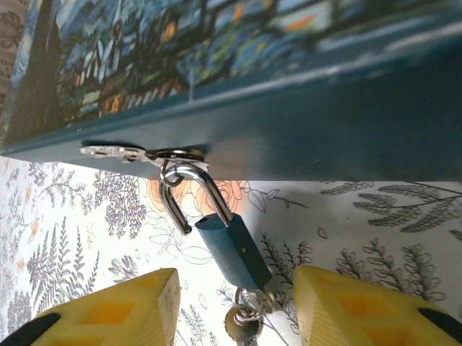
Prompt: What is the up/down distance the TCP must travel in the tool frame to align with the padlock, in m?
Response: Up: 0.016 m

Prompt: From the wrist camera view, how far is the key located at column 244, row 333 from the fingertips?
1) 0.131 m
2) 0.028 m
3) 0.013 m
4) 0.061 m
Response: 2) 0.028 m

Prompt: For this image, determine the depth of the padlock.
1) 0.012 m
2) 0.046 m
3) 0.024 m
4) 0.089 m
Response: 4) 0.089 m

Prompt: Sideways, where's the padlock compared to the fingertips, in m?
Response: Left: 0.004 m

